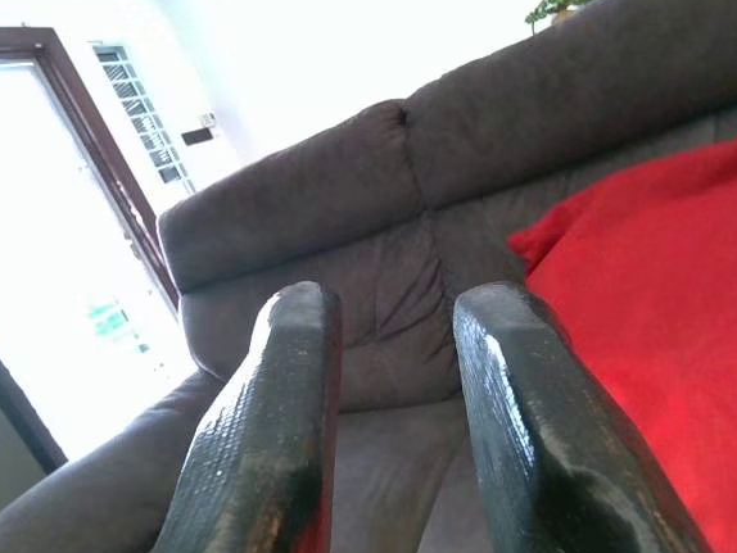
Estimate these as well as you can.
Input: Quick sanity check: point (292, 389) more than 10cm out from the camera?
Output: no
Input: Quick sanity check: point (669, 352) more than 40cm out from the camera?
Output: yes
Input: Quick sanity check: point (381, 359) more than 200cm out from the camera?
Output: no
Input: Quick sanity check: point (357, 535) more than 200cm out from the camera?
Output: no
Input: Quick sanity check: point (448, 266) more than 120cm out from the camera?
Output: no
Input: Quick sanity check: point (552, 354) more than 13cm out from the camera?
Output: no
